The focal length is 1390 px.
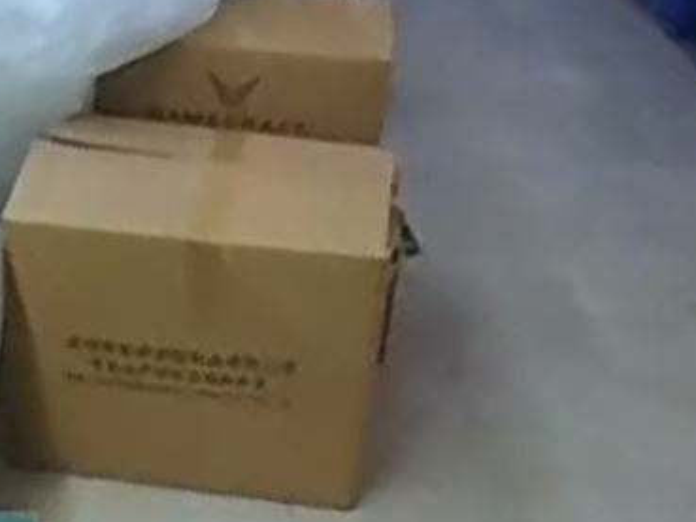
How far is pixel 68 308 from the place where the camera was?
1.81m

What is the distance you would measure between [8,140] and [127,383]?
0.37 m

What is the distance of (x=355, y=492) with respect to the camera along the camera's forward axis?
2.02 m

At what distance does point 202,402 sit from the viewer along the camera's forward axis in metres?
1.90

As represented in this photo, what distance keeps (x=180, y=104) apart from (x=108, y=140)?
0.21 metres

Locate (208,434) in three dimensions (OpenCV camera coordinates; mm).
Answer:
(-194, 242, 1932)

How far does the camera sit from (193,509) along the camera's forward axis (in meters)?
1.85

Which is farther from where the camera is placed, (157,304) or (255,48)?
(255,48)

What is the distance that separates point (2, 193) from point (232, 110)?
367 millimetres

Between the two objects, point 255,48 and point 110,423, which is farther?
point 255,48

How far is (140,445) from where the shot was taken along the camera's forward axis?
1.94 meters

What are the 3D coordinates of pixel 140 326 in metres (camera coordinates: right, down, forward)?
(-0.275, 0.087, 1.833)

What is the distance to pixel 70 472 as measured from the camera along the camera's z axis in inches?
76.11

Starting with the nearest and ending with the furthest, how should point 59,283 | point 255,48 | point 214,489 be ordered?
point 59,283, point 214,489, point 255,48

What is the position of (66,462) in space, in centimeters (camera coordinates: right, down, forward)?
(-39.3, 28.3, 192.4)

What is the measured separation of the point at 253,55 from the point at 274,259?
67.2 centimetres

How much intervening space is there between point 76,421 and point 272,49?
75.8 centimetres

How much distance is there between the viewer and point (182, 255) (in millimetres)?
1768

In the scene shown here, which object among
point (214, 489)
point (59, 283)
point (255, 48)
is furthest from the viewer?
point (255, 48)

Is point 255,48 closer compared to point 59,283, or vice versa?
point 59,283

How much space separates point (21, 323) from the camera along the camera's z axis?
182.3 centimetres

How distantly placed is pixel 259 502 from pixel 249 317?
10.87 inches

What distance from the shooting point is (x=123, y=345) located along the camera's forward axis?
1853mm
